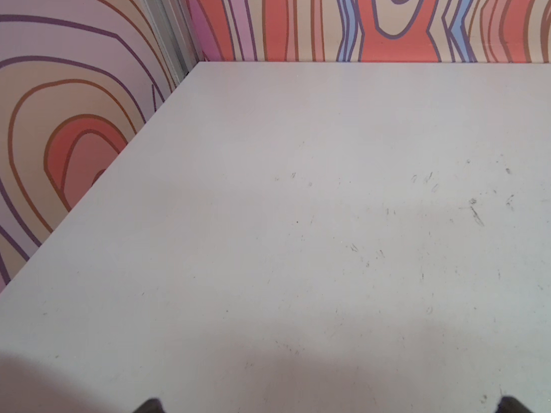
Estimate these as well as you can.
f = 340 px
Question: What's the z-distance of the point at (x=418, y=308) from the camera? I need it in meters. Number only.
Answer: 0.177

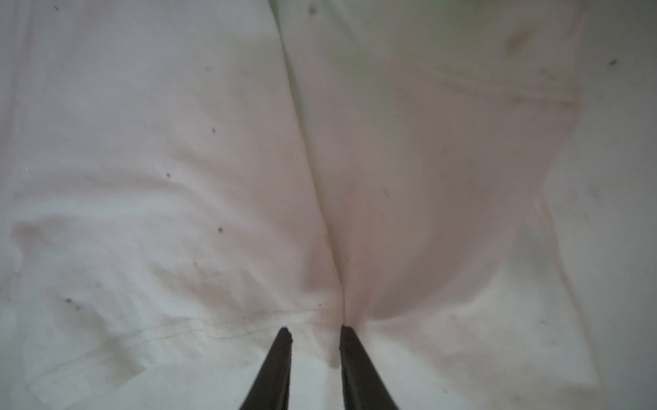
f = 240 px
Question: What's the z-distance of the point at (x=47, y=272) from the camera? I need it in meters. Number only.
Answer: 0.116

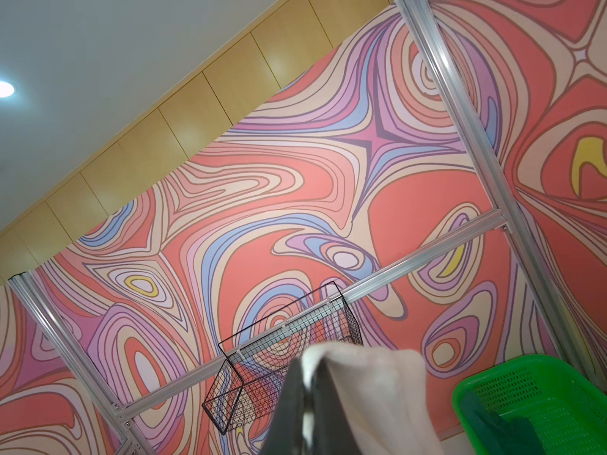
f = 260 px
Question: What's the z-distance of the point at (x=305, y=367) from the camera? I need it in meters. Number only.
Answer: 0.087

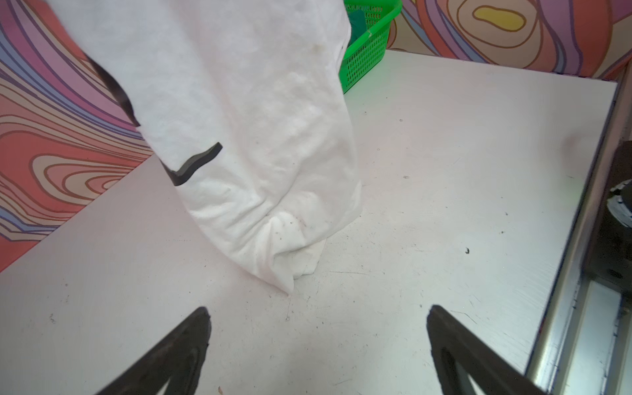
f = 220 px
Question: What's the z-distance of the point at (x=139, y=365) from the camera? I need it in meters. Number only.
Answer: 0.065

